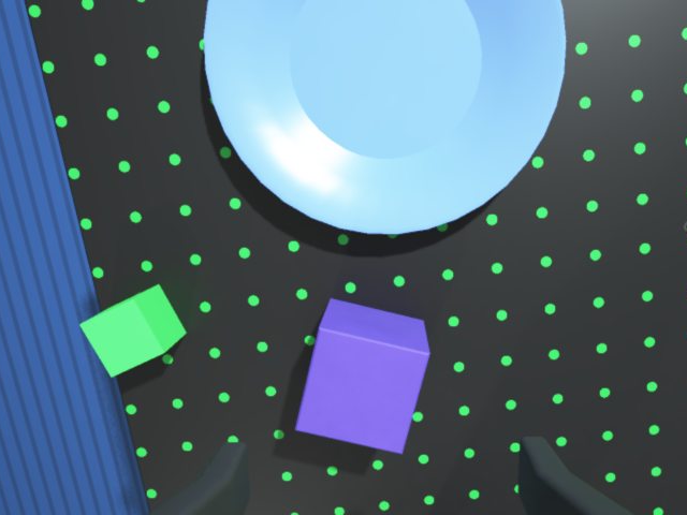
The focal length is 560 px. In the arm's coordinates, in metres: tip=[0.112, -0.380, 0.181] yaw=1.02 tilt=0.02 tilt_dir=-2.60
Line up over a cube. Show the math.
Cube: at (364, 377)
Where the gripper would land: (386, 351)
Offset right in the picture ≈ -0.012 m
Offset up in the picture ≈ -0.013 m
Picture right, in the arm's axes = (cos(yaw), sin(yaw)) = (cos(1.02), sin(1.02)) = (0.523, 0.852)
Picture up, in the arm's axes = (-sin(yaw), cos(yaw)) = (-0.852, 0.523)
Move = offset right · picture right + offset up · picture up = -0.012 · (0.523, 0.852) + (-0.013) · (-0.852, 0.523) = (0.005, -0.017) m
Goal = tip + move = (0.112, -0.380) + (0.005, -0.017) = (0.117, -0.397) m
Distance to move = √(0.005² + (-0.017)²) = 0.018 m
Lined up to begin with (within 0.02 m)? 0.018 < 0.02, so yes
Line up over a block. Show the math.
Block: at (133, 330)
Where the gripper would land: (386, 351)
Offset right in the picture ≈ -0.136 m
Offset up in the picture ≈ 0.004 m
Picture right, in the arm's axes = (cos(yaw), sin(yaw)) = (cos(1.02), sin(1.02)) = (0.523, 0.852)
Picture up, in the arm's axes = (-sin(yaw), cos(yaw)) = (-0.852, 0.523)
Move = offset right · picture right + offset up · picture up = -0.136 · (0.523, 0.852) + 0.004 · (-0.852, 0.523) = (-0.075, -0.114) m
Goal = tip + move = (0.112, -0.380) + (-0.075, -0.114) = (0.037, -0.494) m
Distance to move = √((-0.075)² + (-0.114)²) = 0.136 m
Lined up to begin with (within 0.02 m)? 0.136 ≥ 0.02, so no
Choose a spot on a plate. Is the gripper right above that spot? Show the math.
Plate: at (384, 101)
Where the gripper would land: (386, 351)
Offset right in the picture ≈ -0.001 m
Offset up in the picture ≈ 0.125 m
Picture right, in the arm's axes = (cos(yaw), sin(yaw)) = (cos(1.02), sin(1.02)) = (0.523, 0.852)
Picture up, in the arm's axes = (-sin(yaw), cos(yaw)) = (-0.852, 0.523)
Move = offset right · picture right + offset up · picture up = -0.001 · (0.523, 0.852) + 0.125 · (-0.852, 0.523) = (-0.107, 0.065) m
Goal = tip + move = (0.112, -0.380) + (-0.107, 0.065) = (0.005, -0.315) m
Distance to move = √((-0.107)² + 0.065²) = 0.125 m
Lined up (within 0.02 m)? 0.125 ≥ 0.02, so no
